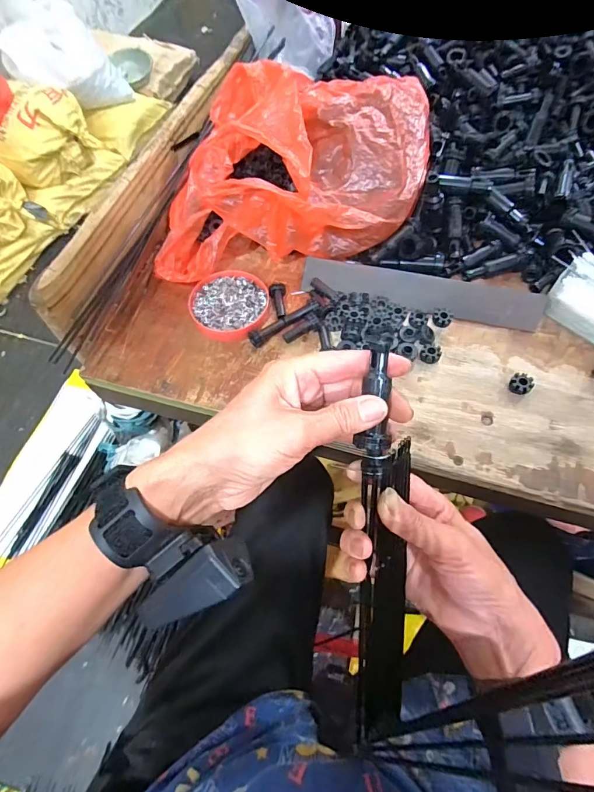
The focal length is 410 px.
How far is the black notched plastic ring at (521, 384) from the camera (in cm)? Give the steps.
Opposite edges: (507, 385), (534, 385)
Actual size ≈ 2.5 cm
Size in the image = 534 - 507 = 27 px
Distance from the camera = focal length * actual size / size in the image = 410 * 2.5 / 27 = 38.0 cm
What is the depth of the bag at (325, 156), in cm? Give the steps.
Opposite edges: (188, 171), (427, 171)
Actual size ≈ 25.8 cm
Size in the image = 427 - 188 = 239 px
Distance from the camera = focal length * actual size / size in the image = 410 * 25.8 / 239 = 44.3 cm
